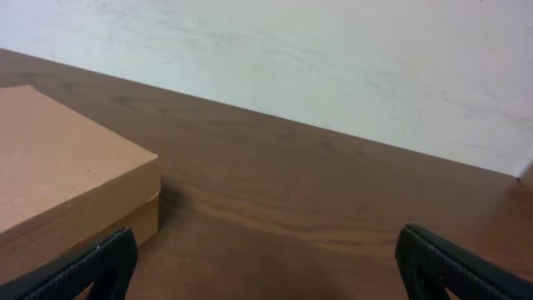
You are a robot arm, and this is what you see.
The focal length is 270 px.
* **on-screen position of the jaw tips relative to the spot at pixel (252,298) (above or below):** Above
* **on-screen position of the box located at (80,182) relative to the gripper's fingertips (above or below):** Above
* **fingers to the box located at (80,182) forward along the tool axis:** 91 mm
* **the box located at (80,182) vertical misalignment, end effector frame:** 30 mm down
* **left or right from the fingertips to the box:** Left
